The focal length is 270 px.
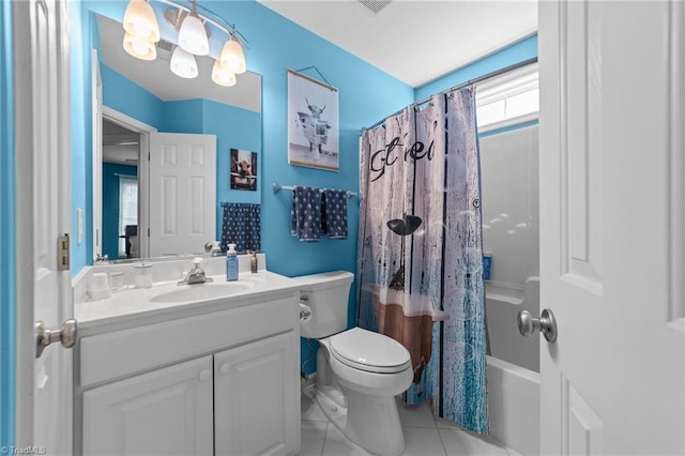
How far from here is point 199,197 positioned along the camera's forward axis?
1478 millimetres

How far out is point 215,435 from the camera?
3.40 feet

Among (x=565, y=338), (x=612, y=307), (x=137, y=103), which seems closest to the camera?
(x=612, y=307)

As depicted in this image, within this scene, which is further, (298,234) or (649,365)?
(298,234)

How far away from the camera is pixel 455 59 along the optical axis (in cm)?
212

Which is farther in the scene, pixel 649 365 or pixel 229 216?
pixel 229 216

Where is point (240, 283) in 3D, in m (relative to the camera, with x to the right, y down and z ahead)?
(-0.51, 0.27, 1.36)

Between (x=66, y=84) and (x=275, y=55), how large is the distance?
124 cm

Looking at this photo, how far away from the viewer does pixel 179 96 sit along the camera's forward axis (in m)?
1.43

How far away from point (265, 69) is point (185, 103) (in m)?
0.53

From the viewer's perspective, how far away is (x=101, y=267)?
119 centimetres

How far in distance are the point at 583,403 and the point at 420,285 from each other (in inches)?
45.2

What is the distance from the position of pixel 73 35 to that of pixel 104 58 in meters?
0.39

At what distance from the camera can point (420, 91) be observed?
2.53m

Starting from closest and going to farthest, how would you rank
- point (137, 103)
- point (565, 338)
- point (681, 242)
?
point (681, 242) → point (565, 338) → point (137, 103)

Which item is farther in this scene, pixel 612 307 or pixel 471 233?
pixel 471 233

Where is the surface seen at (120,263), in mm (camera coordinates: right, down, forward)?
(-1018, 164, 1257)

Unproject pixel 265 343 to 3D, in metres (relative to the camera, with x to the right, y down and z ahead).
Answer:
(-0.32, 0.49, 1.16)

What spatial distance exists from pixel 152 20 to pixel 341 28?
3.64 feet

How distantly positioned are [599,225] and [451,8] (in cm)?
182

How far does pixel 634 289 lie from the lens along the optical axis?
33 cm

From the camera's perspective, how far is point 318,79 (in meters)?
1.91

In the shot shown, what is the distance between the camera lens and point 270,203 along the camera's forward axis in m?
1.71
